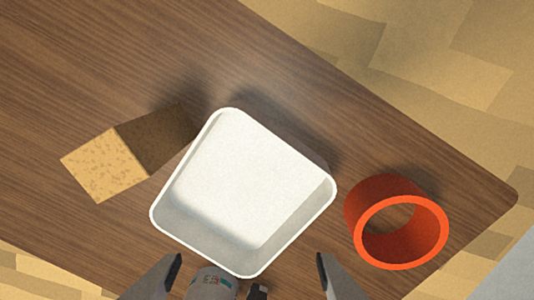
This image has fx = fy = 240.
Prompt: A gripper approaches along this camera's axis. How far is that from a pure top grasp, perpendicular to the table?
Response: approx. 20 deg

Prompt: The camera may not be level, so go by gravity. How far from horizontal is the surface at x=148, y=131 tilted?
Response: approx. 90 deg

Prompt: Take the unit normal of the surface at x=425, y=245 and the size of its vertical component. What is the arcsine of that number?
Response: approx. 0 deg

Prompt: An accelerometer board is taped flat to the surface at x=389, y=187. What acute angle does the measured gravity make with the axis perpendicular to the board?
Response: approx. 90 deg

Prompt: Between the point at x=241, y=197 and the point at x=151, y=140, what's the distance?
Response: approx. 5.4 inches

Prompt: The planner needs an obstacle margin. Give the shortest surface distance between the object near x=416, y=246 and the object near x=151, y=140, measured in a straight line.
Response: approx. 7.3 inches

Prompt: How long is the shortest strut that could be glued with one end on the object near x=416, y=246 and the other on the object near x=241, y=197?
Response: approx. 1.3 inches

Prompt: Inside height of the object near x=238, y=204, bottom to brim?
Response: approx. 1.6 inches

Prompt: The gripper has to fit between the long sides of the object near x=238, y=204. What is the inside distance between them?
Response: approx. 5.4 inches

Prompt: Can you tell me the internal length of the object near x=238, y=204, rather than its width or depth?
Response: approx. 6.3 inches

